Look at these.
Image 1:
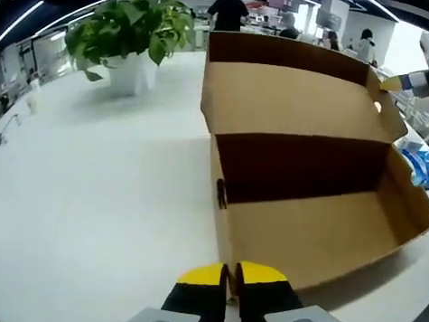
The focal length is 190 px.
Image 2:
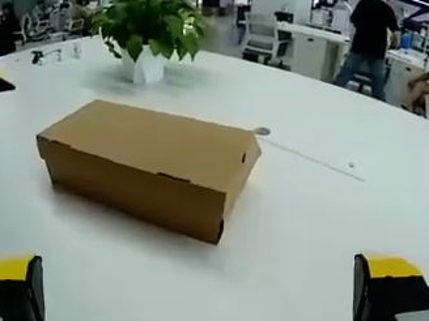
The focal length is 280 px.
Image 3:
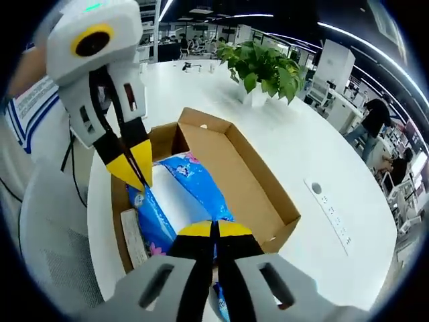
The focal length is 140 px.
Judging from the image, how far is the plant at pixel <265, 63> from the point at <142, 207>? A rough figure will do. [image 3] about 55 cm
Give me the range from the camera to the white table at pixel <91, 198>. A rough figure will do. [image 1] about 24 cm
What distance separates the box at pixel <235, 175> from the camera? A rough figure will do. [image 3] about 28 cm
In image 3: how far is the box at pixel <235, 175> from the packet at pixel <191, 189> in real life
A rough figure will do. about 15 cm
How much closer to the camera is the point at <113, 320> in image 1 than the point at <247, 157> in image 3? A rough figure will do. 21 cm
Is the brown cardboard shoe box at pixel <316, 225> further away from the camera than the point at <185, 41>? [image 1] no
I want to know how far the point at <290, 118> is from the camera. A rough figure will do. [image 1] about 21 cm
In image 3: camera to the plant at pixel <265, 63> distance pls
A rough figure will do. about 41 cm
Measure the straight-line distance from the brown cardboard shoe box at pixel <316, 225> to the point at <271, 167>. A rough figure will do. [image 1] about 9 cm
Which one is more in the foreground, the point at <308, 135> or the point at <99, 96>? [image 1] the point at <308, 135>
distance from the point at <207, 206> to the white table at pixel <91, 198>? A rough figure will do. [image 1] about 18 cm
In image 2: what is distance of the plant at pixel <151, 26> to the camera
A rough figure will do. about 70 cm
